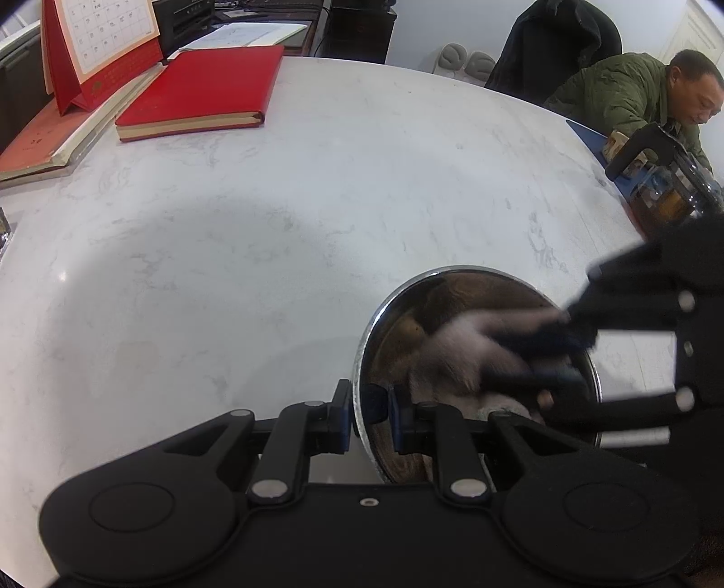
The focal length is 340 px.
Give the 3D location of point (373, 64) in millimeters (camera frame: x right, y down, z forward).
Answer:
(5, -406, 445)

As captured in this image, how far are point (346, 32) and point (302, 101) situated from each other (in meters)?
1.425

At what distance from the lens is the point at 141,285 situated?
19.9 cm

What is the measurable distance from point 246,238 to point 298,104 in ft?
0.730

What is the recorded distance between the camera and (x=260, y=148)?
0.287 m

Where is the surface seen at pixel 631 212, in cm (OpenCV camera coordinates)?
(39.2, -15.1, 37.8)

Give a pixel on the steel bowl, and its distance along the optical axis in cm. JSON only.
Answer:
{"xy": [453, 289], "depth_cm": 15.6}

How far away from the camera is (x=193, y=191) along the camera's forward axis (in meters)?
0.247

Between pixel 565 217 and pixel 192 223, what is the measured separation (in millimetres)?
369

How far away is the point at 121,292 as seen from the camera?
7.59 inches

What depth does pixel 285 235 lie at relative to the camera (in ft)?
0.785

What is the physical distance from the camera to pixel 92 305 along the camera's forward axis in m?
0.183

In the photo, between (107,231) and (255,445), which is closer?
(255,445)

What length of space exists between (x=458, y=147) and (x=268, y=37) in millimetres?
536

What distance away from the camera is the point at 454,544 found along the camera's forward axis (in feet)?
0.143

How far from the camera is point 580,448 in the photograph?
0.066 meters

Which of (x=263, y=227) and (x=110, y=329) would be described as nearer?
(x=110, y=329)

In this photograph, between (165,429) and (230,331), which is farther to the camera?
(230,331)
